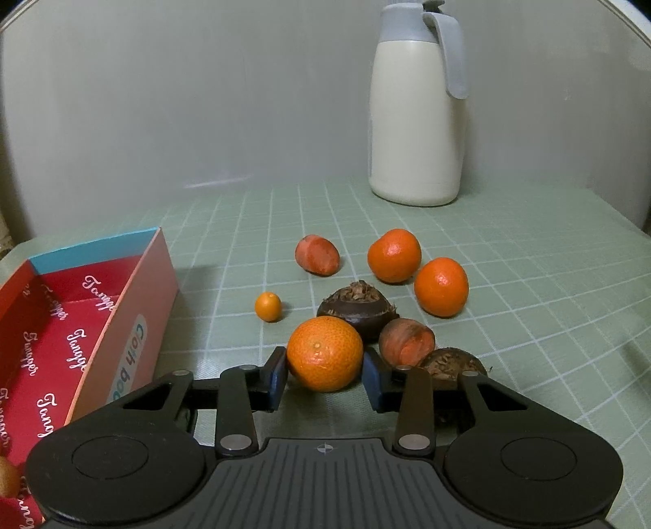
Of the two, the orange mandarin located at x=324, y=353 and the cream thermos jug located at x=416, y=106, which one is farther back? The cream thermos jug
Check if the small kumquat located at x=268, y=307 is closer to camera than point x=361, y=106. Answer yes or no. Yes
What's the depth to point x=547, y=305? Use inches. 7.9 inches
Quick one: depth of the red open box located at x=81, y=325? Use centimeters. 19.6 centimeters
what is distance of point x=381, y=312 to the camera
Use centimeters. 17.3 centimeters
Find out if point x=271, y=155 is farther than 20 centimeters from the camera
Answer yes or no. Yes
